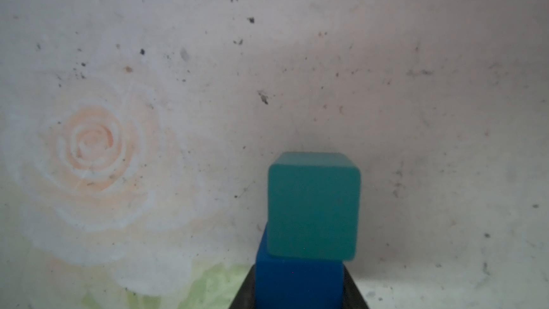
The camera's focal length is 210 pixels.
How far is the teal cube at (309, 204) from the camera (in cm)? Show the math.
True size: about 2.9 cm
Edge pixels: (268, 203), (358, 207)
Size in the image = sqrt((358 - 268)^2 + (207 - 203)^2) = 90 px
Depth = focal length * true size / size in the image = 210 * 2.9 / 90 = 6.8 cm
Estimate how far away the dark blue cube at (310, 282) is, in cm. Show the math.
True size: about 3.0 cm
Edge pixels: (255, 282), (343, 282)
Size in the image = 343 - 255 = 88 px
Depth = focal length * true size / size in the image = 210 * 3.0 / 88 = 7.2 cm
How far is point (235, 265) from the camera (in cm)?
10.7
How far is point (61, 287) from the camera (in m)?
0.12
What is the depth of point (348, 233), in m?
0.07
